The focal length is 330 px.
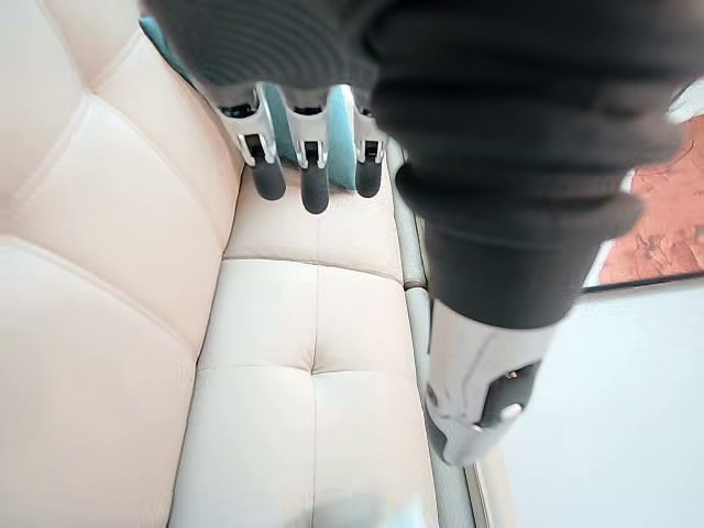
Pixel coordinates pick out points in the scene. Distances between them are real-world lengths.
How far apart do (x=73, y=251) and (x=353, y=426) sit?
0.46m

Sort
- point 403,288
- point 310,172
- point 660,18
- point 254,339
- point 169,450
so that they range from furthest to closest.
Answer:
point 403,288 → point 254,339 → point 169,450 → point 310,172 → point 660,18

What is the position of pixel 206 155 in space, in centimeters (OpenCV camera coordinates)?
(-28.9, -22.2, 62.9)

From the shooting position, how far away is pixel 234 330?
0.61 m

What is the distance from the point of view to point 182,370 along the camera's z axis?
50.4cm

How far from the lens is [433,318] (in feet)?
0.21

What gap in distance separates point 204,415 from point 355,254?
17.27 inches

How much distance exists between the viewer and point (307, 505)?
474 mm

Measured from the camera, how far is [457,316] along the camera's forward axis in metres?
0.06

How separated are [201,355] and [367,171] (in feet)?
1.70

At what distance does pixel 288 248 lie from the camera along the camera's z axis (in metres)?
0.73

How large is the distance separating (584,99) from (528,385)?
5.1 centimetres

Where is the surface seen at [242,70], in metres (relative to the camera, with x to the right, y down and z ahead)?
(-0.025, -0.043, 0.070)

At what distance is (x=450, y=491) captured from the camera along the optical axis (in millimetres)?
584

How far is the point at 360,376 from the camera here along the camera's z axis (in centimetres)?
62.6

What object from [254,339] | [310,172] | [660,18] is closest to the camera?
[660,18]

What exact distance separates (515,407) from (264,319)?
1.988 ft

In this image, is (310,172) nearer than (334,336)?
Yes

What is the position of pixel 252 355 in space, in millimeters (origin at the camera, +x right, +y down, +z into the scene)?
(-190, 145, 587)

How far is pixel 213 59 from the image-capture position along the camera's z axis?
0.07 m

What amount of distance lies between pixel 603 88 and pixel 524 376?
4.9 centimetres

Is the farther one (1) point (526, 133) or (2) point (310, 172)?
(2) point (310, 172)

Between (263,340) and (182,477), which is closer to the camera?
(182,477)
